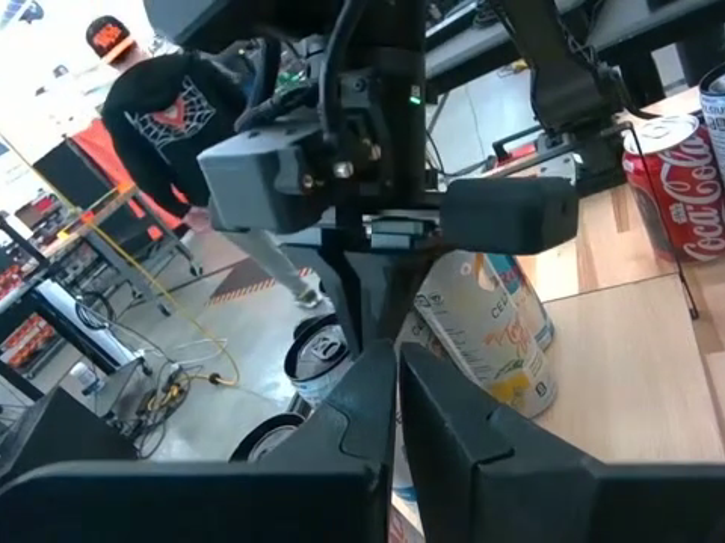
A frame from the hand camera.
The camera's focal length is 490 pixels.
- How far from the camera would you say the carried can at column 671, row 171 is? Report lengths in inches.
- 14.9 in
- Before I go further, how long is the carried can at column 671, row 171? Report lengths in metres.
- 0.125 m
